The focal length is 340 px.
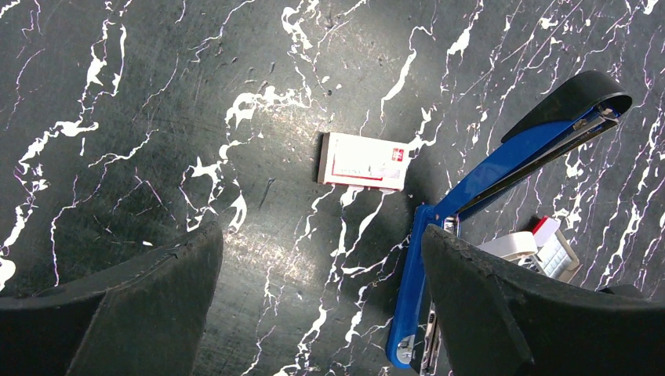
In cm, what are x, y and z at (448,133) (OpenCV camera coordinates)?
(10.7, -5.1, 29.8)

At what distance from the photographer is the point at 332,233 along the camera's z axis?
0.907ft

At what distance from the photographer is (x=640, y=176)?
1.284 feet

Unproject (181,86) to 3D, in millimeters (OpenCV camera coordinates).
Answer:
(-97, -70, 225)

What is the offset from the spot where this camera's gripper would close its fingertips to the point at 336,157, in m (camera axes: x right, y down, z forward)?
(0.010, -0.042, 0.102)

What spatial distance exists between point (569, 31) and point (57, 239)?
1.518 feet

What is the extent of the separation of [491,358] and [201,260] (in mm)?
98

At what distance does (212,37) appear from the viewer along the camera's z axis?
8.92 inches

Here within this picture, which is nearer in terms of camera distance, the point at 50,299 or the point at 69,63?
the point at 50,299

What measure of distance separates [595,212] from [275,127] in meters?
0.369

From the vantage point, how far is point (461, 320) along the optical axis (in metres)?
0.105

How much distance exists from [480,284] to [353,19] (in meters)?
0.227

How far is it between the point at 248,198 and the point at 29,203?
0.134m

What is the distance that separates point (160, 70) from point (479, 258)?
0.218 metres

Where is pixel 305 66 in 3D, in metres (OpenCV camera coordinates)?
(-0.015, -0.092, 0.249)

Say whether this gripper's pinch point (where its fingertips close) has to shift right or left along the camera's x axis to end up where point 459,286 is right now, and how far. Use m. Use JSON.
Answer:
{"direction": "right", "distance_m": 0.044}

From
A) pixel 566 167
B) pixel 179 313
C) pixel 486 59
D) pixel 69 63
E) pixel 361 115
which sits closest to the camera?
pixel 179 313

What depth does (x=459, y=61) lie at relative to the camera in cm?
29.1

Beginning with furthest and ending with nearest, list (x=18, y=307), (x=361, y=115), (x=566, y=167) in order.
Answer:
1. (x=566, y=167)
2. (x=361, y=115)
3. (x=18, y=307)

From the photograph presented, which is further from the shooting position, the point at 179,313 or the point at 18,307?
the point at 179,313

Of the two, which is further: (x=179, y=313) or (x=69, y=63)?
(x=69, y=63)

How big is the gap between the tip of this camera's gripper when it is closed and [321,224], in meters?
0.123

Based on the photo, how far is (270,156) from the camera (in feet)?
0.823

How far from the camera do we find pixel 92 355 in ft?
0.218

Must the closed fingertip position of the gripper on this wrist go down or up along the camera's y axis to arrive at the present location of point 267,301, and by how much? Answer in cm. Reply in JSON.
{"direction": "down", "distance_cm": 7.0}

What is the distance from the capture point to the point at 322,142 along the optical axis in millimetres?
258

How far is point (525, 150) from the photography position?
211mm
